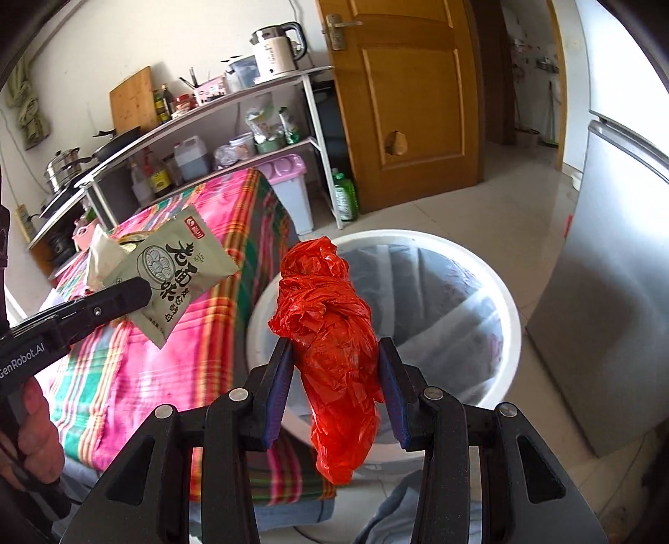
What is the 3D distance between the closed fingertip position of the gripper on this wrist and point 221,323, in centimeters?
10.5

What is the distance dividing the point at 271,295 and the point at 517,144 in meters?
2.987

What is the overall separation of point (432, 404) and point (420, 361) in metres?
0.282

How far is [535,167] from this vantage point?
1471 mm

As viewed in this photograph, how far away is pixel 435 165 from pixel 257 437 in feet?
4.551

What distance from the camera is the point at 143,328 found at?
0.125 metres

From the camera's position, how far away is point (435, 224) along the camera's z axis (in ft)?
3.603

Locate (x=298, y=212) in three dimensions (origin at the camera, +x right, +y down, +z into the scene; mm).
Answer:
(-153, -307, 1111)

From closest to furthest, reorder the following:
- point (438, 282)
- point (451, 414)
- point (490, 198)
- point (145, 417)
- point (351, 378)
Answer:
point (451, 414) → point (351, 378) → point (145, 417) → point (438, 282) → point (490, 198)

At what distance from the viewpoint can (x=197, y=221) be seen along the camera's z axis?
15.4 centimetres

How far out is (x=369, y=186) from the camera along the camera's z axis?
1.160 m

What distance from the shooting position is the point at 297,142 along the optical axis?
1130 millimetres

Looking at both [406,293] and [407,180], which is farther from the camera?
[407,180]

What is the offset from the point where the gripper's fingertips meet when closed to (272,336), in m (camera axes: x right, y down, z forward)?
(-0.059, 0.015, 0.109)

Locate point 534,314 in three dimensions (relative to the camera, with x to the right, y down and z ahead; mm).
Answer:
(547, 87, 536)

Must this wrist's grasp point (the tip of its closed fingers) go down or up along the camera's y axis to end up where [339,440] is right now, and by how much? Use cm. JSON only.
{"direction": "down", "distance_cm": 3.1}

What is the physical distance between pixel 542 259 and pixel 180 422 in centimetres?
121.0

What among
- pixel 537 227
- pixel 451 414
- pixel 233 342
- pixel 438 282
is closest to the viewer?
pixel 451 414

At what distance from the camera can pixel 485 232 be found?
1002 mm

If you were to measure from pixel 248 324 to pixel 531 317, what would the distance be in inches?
28.13

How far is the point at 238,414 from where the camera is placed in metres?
0.068

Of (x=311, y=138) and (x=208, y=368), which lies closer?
(x=208, y=368)

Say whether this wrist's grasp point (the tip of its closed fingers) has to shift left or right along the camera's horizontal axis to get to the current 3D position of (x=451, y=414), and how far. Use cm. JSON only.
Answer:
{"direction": "right", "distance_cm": 3.5}

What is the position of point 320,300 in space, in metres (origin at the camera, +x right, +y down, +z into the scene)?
(-0.005, 0.008, 0.114)

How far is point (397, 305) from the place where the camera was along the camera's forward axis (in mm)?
340

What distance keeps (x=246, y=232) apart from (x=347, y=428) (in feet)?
0.878

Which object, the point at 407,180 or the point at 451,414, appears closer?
the point at 451,414
